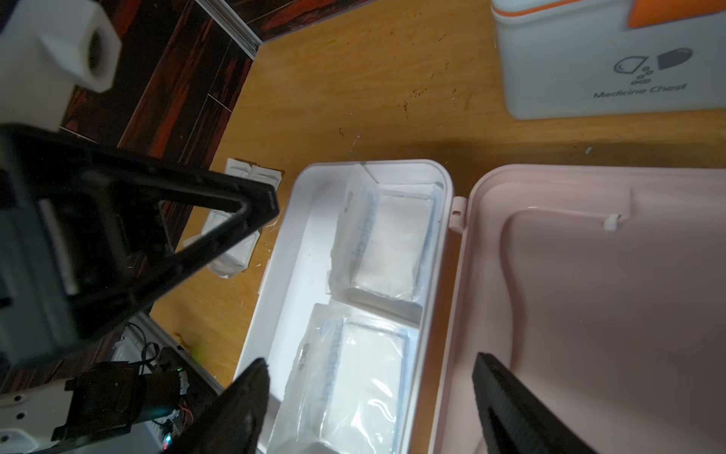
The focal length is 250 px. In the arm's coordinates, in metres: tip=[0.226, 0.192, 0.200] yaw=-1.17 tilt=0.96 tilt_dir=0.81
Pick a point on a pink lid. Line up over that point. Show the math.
Pink lid: pixel (589, 295)
Where the gripper would land: (425, 358)
Gap right in the image ≈ 0.090 m
Gap up in the image ≈ 0.033 m
Image right, in the arm's axes = (cos(yaw), sin(yaw)) = (cos(-1.17), sin(-1.17)) = (0.390, -0.921)
Image up, in the arm's axes = (-sin(yaw), cos(yaw)) = (0.921, 0.390)
Move = gap right · image right + gap up · image up = 0.090 · (0.390, -0.921) + 0.033 · (0.921, 0.390) = (0.065, -0.070) m
Target = tip + move = (0.226, 0.192) + (0.065, -0.070) = (0.291, 0.122) m
Length of the move = √(0.065² + (-0.070)²) = 0.096 m
Lined up to begin with (within 0.02 m)? 0.096 ≥ 0.02, so no
